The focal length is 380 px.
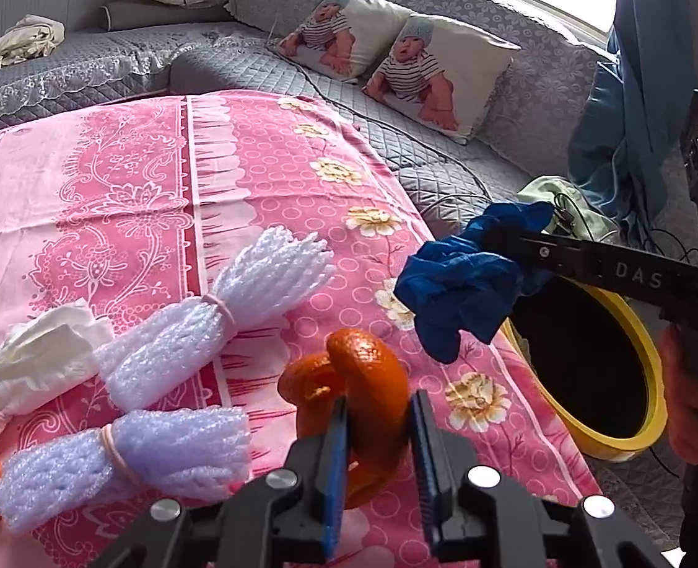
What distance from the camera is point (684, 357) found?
13.0 cm

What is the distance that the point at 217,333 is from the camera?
0.19 meters

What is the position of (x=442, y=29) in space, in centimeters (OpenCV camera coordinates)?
(26.4, -78.2, 94.8)

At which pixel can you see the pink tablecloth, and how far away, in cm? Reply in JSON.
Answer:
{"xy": [143, 189], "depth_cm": 29.0}

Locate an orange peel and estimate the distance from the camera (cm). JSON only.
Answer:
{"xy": [360, 387], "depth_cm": 10.8}

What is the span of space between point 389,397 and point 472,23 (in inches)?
53.52

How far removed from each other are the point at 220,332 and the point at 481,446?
0.16 m

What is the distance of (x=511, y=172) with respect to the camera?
0.98m

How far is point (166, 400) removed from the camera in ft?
0.60

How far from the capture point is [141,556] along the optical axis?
0.05m

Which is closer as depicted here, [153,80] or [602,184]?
[602,184]

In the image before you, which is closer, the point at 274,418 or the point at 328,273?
the point at 274,418

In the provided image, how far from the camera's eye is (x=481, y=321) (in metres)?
0.18

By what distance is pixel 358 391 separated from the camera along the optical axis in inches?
4.26

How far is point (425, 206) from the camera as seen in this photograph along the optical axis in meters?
0.66

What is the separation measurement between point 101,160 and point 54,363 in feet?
0.78

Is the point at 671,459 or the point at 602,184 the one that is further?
the point at 602,184

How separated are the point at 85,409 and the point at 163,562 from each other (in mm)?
162

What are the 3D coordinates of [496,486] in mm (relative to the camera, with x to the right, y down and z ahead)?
(31, 43, 69)
